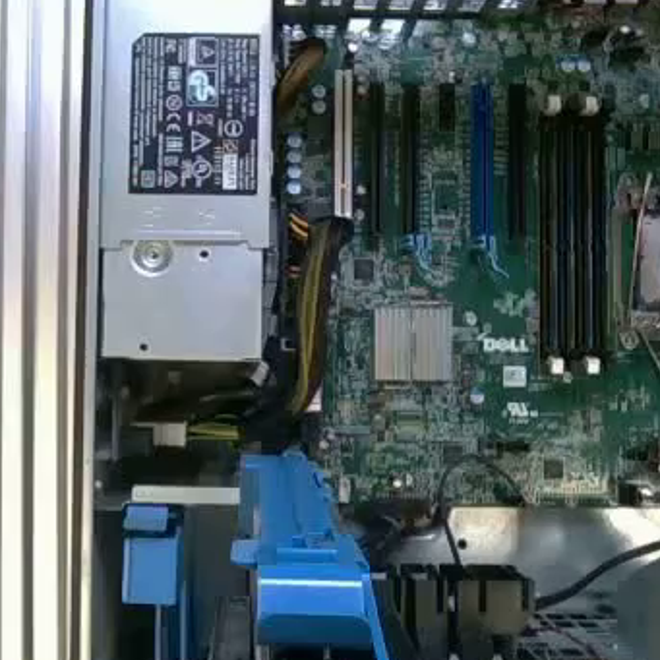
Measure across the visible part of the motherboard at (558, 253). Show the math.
Real size ≈ 28.5 cm
Endpoints: (555, 11), (563, 503)
Size in the image = √((563 - 555)² + (503 - 11)²) = 492 px
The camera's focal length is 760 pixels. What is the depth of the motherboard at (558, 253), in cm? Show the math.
Depth = focal length · real size / size in the image = 760 · 28.5 / 492 = 44.0 cm
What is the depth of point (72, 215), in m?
0.465
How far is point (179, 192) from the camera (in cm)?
29.4
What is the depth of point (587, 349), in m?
0.427
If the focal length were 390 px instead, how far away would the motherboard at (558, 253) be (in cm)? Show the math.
Depth = focal length · real size / size in the image = 390 · 28.5 / 492 = 22.6 cm
